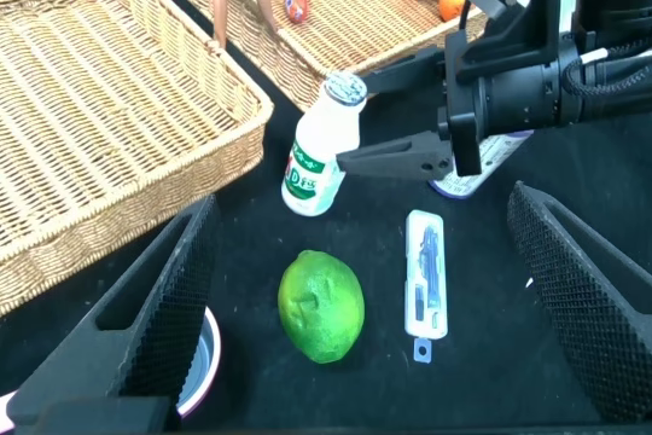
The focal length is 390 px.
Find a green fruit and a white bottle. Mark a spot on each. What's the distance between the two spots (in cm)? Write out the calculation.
Green fruit: pixel (320, 290), depth ≈ 27.9 cm
White bottle: pixel (329, 126), depth ≈ 28.3 cm
Offset across the image ≈ 11.8 cm
Depth offset = 28.3 − 27.9 = 0.4 cm
Distance = √(offset across the image² + depth offset²) = √(11.8² + 0.4²) = 11.8 cm
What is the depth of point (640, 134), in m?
0.593
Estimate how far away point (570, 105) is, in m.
0.233
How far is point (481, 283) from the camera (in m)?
0.391
